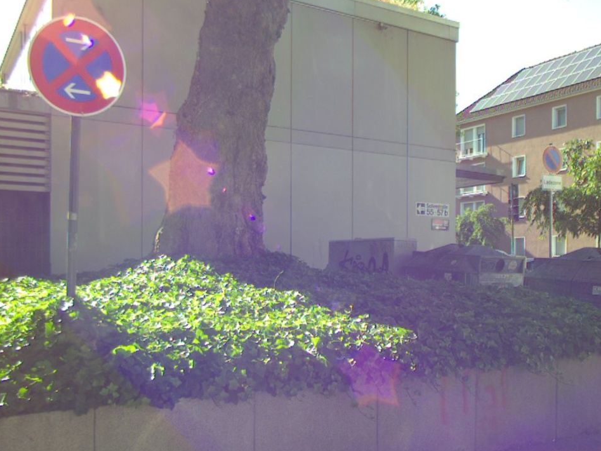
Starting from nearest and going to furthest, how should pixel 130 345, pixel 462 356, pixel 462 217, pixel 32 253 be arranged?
pixel 130 345 < pixel 462 356 < pixel 32 253 < pixel 462 217

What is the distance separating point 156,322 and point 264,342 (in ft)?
2.44

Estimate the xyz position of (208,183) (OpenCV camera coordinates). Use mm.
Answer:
(-1129, -489, 7672)

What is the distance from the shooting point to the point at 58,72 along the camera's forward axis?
403 centimetres

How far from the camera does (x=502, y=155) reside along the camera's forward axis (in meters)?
46.2

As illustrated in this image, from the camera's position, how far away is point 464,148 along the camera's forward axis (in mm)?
49838

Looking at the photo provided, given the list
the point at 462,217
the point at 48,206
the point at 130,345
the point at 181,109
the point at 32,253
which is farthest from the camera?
the point at 462,217

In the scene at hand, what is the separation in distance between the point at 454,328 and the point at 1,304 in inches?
143

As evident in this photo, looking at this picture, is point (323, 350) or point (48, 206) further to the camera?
point (48, 206)

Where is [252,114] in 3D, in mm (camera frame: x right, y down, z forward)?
(-612, -1353, 8064)

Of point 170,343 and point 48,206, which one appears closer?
point 170,343

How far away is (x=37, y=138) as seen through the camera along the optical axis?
11216 mm

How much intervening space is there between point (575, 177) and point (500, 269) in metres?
12.0

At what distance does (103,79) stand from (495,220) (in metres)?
42.4

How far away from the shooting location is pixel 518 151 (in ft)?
148

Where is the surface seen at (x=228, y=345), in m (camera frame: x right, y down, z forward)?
(-0.47, 0.74, 3.97)

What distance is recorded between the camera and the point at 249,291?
18.2 ft

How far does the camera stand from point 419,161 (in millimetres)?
15904

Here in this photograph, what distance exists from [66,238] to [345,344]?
329 inches

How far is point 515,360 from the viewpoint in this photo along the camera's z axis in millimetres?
5142

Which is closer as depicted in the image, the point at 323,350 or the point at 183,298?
the point at 323,350

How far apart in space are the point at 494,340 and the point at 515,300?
1.29 meters

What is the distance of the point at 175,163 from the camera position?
25.9 feet
